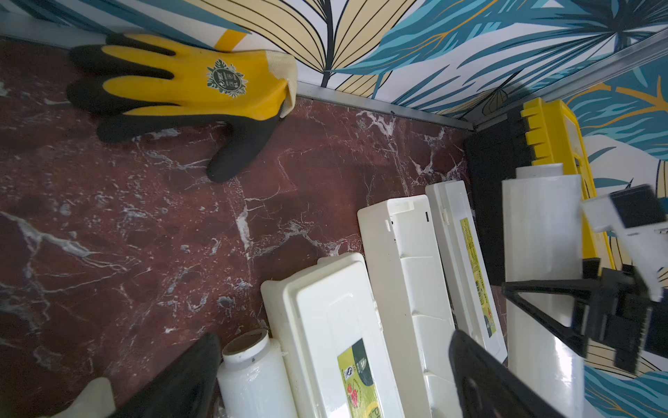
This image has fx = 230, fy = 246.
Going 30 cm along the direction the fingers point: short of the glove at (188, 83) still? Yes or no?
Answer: no
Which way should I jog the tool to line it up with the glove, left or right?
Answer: left
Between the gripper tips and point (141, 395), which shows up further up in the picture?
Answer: the gripper tips
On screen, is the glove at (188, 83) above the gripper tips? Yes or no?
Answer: yes
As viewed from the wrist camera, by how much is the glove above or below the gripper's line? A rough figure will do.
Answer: up 9 cm
